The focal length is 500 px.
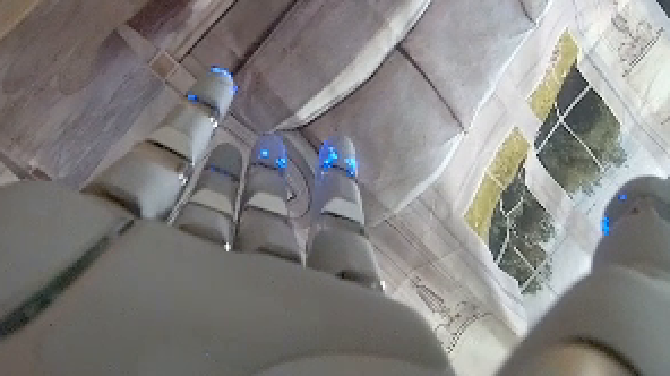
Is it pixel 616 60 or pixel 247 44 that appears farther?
pixel 616 60

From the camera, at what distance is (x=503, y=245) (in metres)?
0.75

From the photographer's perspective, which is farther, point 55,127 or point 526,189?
point 526,189

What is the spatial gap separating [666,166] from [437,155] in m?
0.48

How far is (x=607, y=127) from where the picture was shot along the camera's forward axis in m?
0.83

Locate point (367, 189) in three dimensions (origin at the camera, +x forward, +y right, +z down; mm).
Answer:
(633, 41, -1)

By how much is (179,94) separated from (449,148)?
335mm

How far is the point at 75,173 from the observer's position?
0.56 m

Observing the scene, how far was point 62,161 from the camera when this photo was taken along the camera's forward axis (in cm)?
55.5

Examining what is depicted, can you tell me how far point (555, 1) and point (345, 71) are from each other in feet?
1.18

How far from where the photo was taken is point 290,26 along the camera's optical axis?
558 millimetres

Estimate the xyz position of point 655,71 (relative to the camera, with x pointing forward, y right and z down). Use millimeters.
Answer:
(842, 540, -184)

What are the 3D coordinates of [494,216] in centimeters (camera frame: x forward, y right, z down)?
(70.6, 22.1, 3.4)

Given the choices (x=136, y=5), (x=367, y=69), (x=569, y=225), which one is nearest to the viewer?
(x=136, y=5)

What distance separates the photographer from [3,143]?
533 millimetres

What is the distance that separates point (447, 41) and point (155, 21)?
0.35 m

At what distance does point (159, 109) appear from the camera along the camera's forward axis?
569 millimetres

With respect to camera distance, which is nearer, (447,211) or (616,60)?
(447,211)

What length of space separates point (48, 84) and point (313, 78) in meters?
0.29

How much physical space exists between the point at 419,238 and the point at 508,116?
198mm

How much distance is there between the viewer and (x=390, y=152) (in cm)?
61.6

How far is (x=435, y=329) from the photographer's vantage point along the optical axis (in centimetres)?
76.0

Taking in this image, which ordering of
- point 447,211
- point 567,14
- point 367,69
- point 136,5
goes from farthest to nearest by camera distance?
point 567,14, point 447,211, point 367,69, point 136,5
